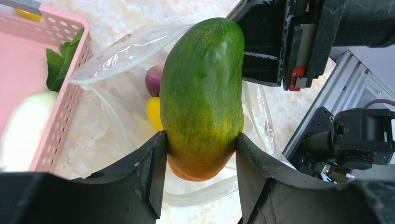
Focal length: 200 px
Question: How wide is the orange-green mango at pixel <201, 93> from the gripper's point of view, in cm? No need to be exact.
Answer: Approximately 5 cm.

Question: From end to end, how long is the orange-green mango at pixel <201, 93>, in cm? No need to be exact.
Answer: 11 cm end to end.

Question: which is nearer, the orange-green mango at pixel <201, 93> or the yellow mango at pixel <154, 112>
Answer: It's the orange-green mango.

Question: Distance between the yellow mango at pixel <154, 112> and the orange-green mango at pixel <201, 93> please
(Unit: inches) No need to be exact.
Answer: Best guess: 7 in.

